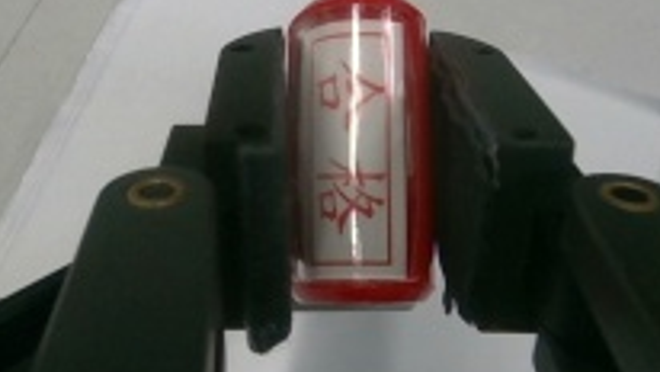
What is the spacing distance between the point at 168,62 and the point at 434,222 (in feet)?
0.346

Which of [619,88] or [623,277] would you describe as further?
[619,88]

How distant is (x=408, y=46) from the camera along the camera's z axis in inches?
4.14

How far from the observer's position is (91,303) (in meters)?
0.063

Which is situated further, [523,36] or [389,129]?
[523,36]

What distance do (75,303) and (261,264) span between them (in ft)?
0.095

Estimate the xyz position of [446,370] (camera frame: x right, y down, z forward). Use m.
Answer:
(0.028, 0.044, 0.168)

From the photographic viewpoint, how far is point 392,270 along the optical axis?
10.1 cm

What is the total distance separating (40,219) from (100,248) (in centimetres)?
10.8

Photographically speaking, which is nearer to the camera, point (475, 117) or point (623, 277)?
point (623, 277)

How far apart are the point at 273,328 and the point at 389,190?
0.026 metres

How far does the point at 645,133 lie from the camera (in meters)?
0.194

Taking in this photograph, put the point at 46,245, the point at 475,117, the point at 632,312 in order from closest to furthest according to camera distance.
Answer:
the point at 632,312 < the point at 475,117 < the point at 46,245

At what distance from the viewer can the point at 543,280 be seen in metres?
0.087

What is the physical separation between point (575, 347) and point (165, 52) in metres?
0.137

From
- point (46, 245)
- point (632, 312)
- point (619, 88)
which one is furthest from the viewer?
point (619, 88)

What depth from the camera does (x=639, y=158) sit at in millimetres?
192

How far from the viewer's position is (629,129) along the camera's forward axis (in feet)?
0.636

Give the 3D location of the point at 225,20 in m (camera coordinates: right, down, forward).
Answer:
(-0.029, -0.045, 0.189)

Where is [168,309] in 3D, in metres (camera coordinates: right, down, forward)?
(-0.015, 0.011, 0.062)

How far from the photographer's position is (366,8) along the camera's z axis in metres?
0.104

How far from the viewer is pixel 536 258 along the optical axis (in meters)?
0.088
